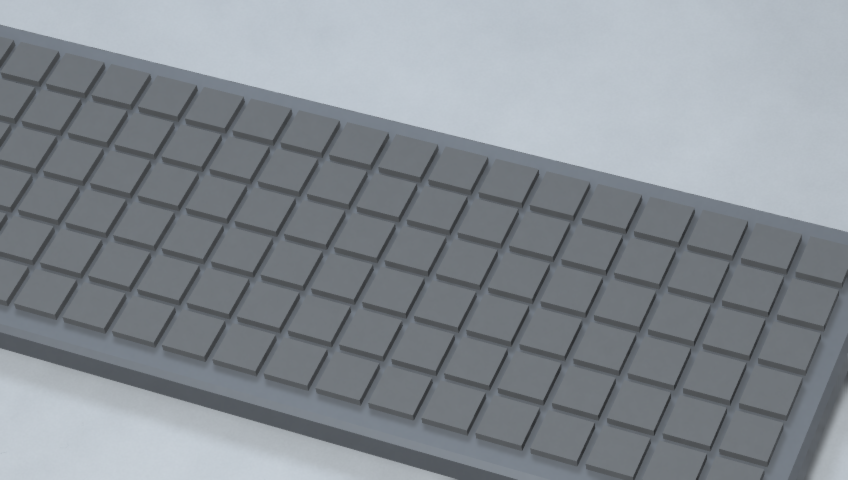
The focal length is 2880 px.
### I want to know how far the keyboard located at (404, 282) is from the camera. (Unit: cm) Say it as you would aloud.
ninety-seven centimetres

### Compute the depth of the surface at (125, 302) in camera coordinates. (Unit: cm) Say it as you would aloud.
ninety-eight centimetres

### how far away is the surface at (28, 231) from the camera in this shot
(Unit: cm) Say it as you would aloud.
one hundred centimetres

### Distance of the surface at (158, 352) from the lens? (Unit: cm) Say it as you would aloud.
ninety-seven centimetres

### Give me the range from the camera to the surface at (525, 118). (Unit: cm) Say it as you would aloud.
one hundred three centimetres

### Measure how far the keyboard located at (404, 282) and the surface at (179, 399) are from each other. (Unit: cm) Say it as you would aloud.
nine centimetres

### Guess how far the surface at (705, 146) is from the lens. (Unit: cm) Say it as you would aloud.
one hundred two centimetres

